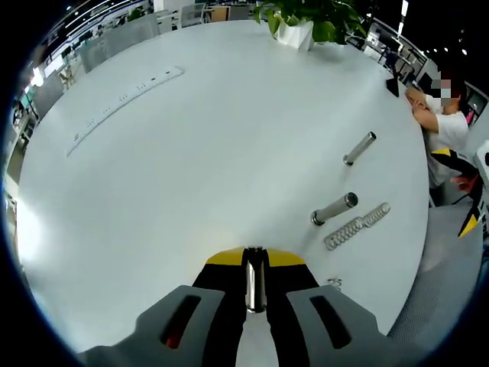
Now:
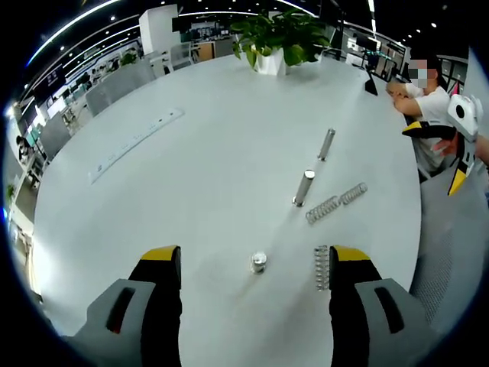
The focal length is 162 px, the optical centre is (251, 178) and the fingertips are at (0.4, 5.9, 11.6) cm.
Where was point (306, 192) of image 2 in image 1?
[336, 214]
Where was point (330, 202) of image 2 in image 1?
[353, 224]
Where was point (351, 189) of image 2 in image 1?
[375, 210]
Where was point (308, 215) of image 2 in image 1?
[327, 239]
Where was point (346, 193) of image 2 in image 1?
[369, 213]
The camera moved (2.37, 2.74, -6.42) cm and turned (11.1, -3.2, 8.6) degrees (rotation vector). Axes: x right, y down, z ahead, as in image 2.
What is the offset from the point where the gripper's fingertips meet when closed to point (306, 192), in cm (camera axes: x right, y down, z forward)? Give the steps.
Match in image 1: (336, 214)
Lens distortion: too large to triangulate
Estimated depth ≈ 17.7 cm
Right of the camera ≈ 6.3 cm
Down from the camera ≈ 1.6 cm
From the fingertips = (right, down, depth) − fingertips = (6.3, 1.6, 17.7) − (0.4, 5.9, 11.6) = (5.9, -4.3, 6.1) cm
Would closing now pinch that exact spot? no
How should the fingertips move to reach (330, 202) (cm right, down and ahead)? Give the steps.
Match in image 1: (353, 224)
Lens distortion: too large to triangulate
Estimated depth ≈ 19.5 cm
Right of the camera ≈ 10.5 cm
Down from the camera ≈ 3.1 cm
From the fingertips = (right, down, depth) − fingertips = (10.5, 3.1, 19.5) − (0.4, 5.9, 11.6) = (10.1, -2.8, 7.9) cm
Would closing now pinch that exact spot? no
